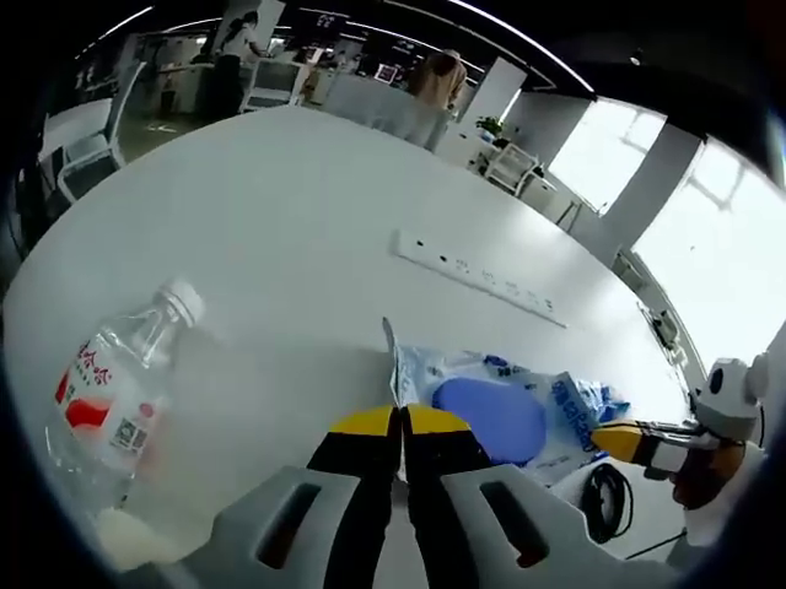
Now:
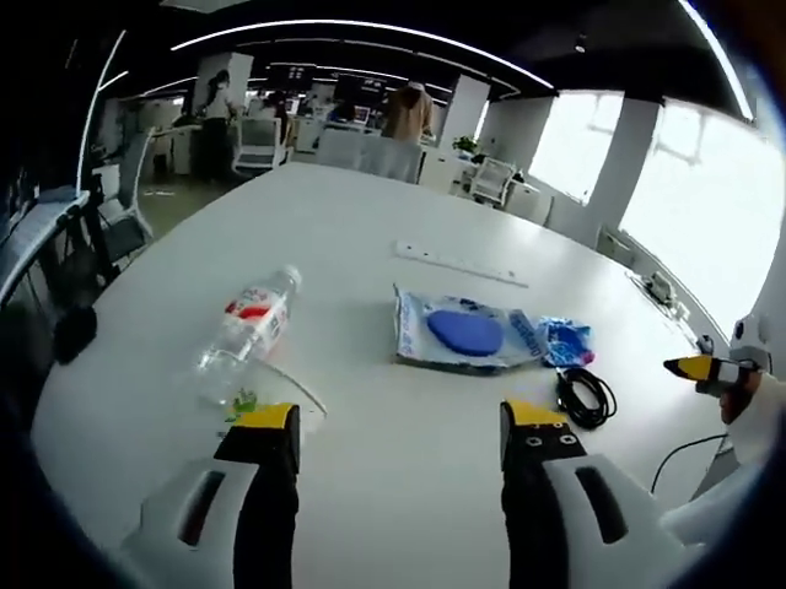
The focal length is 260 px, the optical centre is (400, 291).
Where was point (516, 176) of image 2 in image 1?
[536, 169]
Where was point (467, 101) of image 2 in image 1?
[498, 84]
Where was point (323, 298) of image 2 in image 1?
[248, 339]
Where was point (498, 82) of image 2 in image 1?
[535, 73]
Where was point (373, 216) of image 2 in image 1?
[374, 184]
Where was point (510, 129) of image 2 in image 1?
[537, 122]
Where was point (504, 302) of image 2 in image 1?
[539, 352]
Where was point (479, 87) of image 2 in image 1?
[515, 73]
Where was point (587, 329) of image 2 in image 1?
[626, 405]
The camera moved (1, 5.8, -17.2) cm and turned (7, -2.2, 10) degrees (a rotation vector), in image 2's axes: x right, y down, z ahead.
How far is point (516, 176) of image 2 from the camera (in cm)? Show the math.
Match in image 1: (536, 169)
Lens distortion: too large to triangulate
Depth ~ 294.9 cm
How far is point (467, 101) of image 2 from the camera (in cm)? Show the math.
Match in image 1: (498, 84)
Lens distortion: too large to triangulate
Depth ~ 433.4 cm
